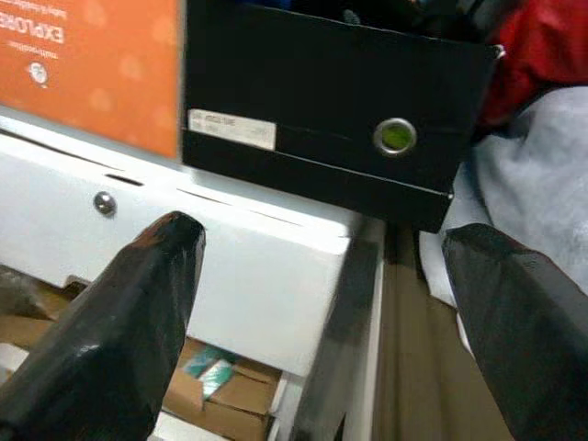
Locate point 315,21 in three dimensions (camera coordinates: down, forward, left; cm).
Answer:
(-10.9, 20.7, -1.2)

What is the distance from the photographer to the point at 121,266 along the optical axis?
0.067m

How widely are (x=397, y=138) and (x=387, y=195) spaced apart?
0.127ft

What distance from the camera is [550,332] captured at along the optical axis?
6.1 centimetres

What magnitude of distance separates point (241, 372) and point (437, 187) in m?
0.329

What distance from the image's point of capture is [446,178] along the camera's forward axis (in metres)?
0.227

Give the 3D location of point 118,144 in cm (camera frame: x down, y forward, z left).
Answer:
(-6.3, 32.1, 15.1)

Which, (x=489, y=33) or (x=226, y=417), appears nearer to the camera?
(x=489, y=33)

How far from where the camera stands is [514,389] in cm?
7.1

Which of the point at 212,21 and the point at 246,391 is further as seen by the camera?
the point at 246,391

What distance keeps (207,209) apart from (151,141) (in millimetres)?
73

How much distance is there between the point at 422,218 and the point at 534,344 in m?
0.186

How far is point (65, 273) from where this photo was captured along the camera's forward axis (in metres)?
0.374

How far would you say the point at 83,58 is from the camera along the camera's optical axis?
0.282m

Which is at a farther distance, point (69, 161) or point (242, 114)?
point (69, 161)

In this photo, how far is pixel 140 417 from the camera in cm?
6.5

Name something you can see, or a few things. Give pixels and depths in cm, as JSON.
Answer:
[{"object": "black box", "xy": [340, 101], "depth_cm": 22.4}]

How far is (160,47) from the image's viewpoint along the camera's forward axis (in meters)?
0.256
